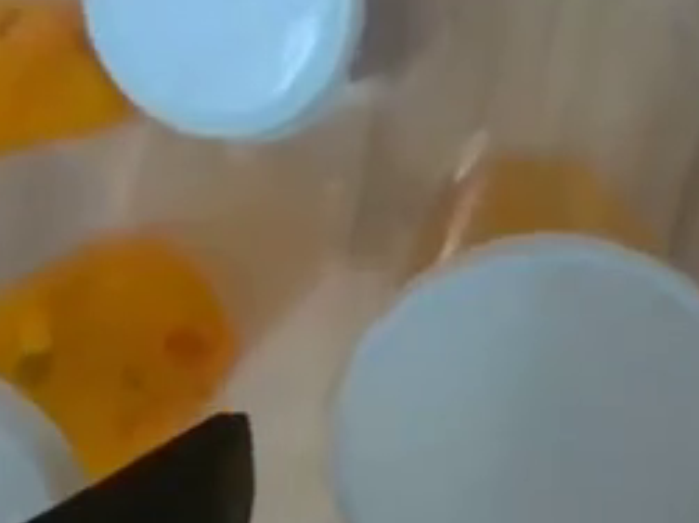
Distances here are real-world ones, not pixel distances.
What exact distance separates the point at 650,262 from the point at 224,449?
1.85 inches

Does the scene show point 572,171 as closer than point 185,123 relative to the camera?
No

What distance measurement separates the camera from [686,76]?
0.461 feet

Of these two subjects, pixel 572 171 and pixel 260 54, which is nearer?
pixel 260 54

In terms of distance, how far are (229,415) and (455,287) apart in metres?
0.03

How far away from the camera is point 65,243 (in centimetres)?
16.5

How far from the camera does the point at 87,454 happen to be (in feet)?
0.34

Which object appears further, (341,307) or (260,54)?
(341,307)

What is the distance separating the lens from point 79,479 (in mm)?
96

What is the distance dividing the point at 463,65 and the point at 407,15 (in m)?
0.01

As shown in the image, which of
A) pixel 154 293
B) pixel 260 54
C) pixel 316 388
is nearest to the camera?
pixel 260 54

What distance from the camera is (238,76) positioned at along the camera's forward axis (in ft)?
0.27

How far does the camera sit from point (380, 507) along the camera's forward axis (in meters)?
0.09

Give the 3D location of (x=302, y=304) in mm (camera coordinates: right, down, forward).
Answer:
(-8, 8, 161)

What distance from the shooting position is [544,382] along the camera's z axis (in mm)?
86

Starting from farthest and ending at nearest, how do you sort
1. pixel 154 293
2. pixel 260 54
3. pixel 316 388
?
pixel 316 388 → pixel 154 293 → pixel 260 54

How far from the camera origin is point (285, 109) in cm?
8.4

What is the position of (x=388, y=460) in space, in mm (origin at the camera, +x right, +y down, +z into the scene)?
(4, 20, 89)

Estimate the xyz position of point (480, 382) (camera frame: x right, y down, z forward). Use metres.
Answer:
(0.013, 0.012, 0.087)

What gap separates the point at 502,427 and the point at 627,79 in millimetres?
77

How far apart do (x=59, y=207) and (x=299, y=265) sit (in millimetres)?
44

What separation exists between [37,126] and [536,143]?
0.08 metres

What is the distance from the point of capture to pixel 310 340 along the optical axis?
16.2cm
